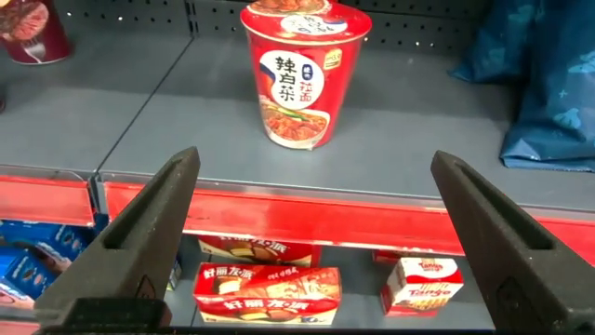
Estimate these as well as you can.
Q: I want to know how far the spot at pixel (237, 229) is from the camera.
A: It's 0.259 m away.
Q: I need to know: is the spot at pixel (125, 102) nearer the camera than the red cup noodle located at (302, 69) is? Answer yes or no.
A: No
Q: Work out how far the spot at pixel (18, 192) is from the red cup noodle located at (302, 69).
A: Straight line: 0.259 m.
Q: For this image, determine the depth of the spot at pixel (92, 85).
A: Looks like 0.351 m.
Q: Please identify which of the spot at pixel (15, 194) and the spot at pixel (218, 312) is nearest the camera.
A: The closer one is the spot at pixel (15, 194).
